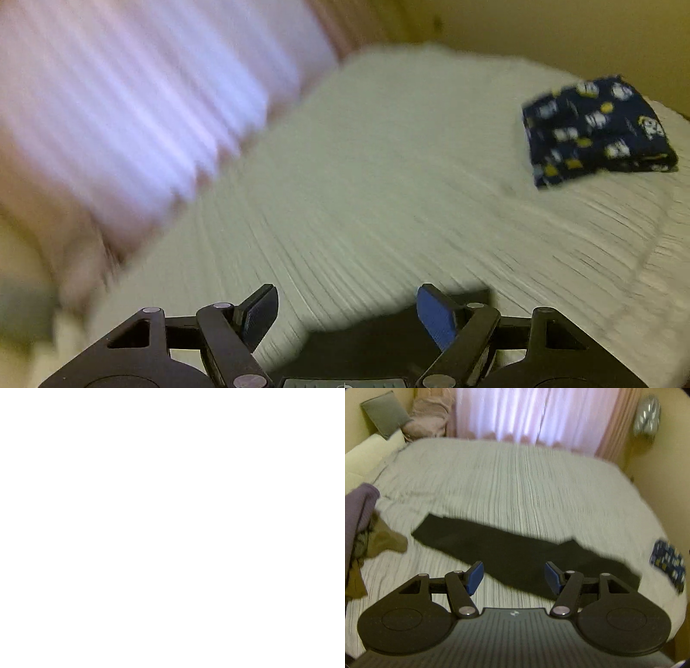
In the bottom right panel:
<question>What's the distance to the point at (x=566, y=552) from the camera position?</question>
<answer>~0.544 meters</answer>
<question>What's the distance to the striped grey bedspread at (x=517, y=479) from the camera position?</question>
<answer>~0.783 meters</answer>
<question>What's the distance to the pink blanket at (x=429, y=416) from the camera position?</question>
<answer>~1.058 meters</answer>
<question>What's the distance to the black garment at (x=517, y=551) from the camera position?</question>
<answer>~0.513 meters</answer>
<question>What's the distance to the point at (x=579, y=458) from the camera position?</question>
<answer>~1.145 meters</answer>
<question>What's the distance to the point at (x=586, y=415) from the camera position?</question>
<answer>~1.229 meters</answer>
